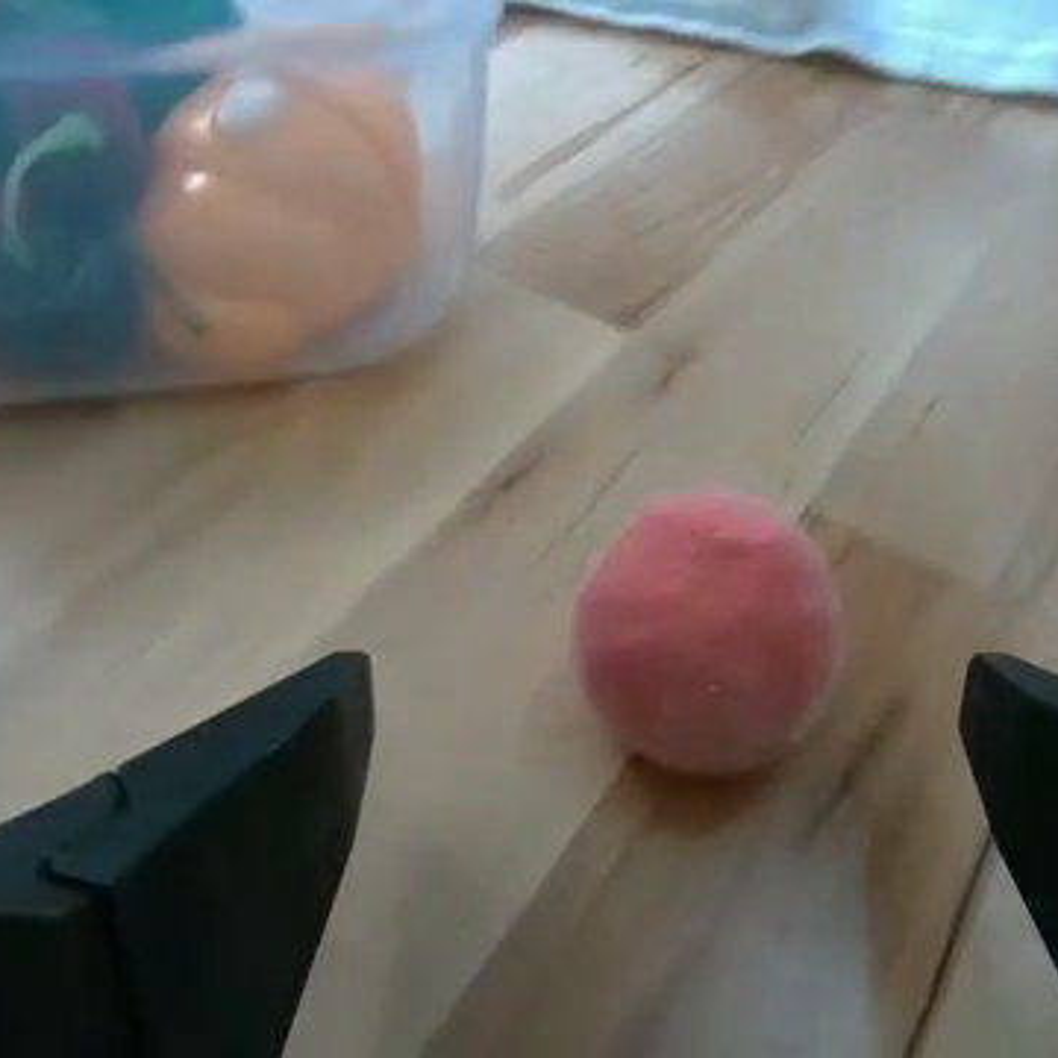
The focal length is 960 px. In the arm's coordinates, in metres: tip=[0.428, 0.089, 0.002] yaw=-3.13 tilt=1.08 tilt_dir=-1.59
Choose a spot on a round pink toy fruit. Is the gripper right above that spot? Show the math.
Round pink toy fruit: pixel (703, 621)
Spot straight below the gripper: (690, 704)
Error right in the image: about 0.000 m
Error up in the image: about 0.004 m
Image right, in the arm's axes = (cos(yaw), sin(yaw)) = (cos(-3.13), sin(-3.13)) = (-1.000, -0.012)
Image up, in the arm's axes = (-sin(yaw), cos(yaw)) = (0.012, -1.000)
Move = error right * image right + error up * image up = 0.000 * (-1.000, -0.012) + 0.004 * (0.012, -1.000) = (0.000, -0.004) m
Goal = tip + move = (0.428, 0.089) + (0.000, -0.004) = (0.428, 0.085) m
Length of the move = sqrt(0.000^2 + (-0.004)^2) = 0.004 m
Lined up (within 0.02 m)? 0.004 < 0.02, so yes
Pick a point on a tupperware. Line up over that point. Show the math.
Tupperware: pixel (19, 201)
Spot straight below the gripper: (690, 704)
Error right in the image: about -0.092 m
Error up in the image: about 0.062 m
Image right, in the arm's axes = (cos(yaw), sin(yaw)) = (cos(-3.13), sin(-3.13)) = (-1.000, -0.012)
Image up, in the arm's axes = (-sin(yaw), cos(yaw)) = (0.012, -1.000)
Move = error right * image right + error up * image up = -0.092 * (-1.000, -0.012) + 0.062 * (0.012, -1.000) = (0.093, -0.061) m
Goal = tip + move = (0.428, 0.089) + (0.093, -0.061) = (0.521, 0.028) m
Length of the move = sqrt(0.093^2 + (-0.061)^2) = 0.111 m
Lined up before moving (within 0.02 m)? 0.111 >= 0.02, so no
